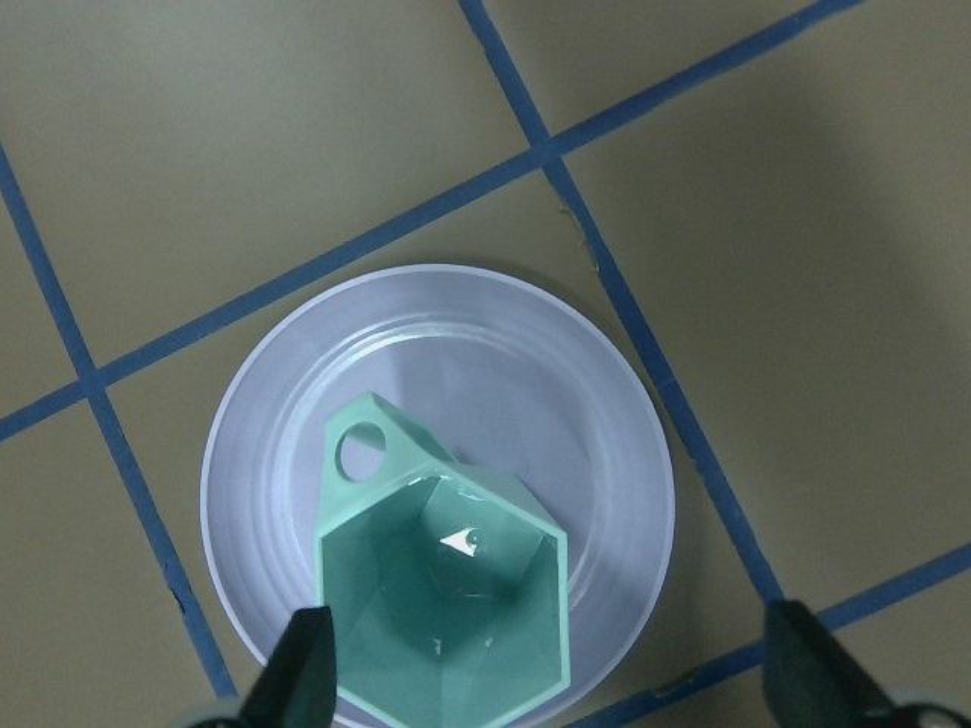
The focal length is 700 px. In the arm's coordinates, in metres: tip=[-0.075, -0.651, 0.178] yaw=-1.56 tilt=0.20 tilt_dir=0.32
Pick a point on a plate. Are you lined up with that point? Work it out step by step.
Plate: at (518, 382)
Where the gripper would land: (543, 563)
Gap right in the picture ≈ -0.010 m
Gap up in the picture ≈ 0.062 m
Picture right, in the arm's axes = (cos(yaw), sin(yaw)) = (cos(-1.56), sin(-1.56)) = (0.011, -1.000)
Picture up, in the arm's axes = (-sin(yaw), cos(yaw)) = (1.000, 0.011)
Move = gap right * picture right + gap up * picture up = -0.010 * (0.011, -1.000) + 0.062 * (1.000, 0.011) = (0.062, 0.011) m
Goal = tip + move = (-0.075, -0.651) + (0.062, 0.011) = (-0.013, -0.640) m
Length of the move = sqrt(0.062^2 + 0.011^2) = 0.063 m
Lined up (within 0.02 m)? 0.063 >= 0.02, so no
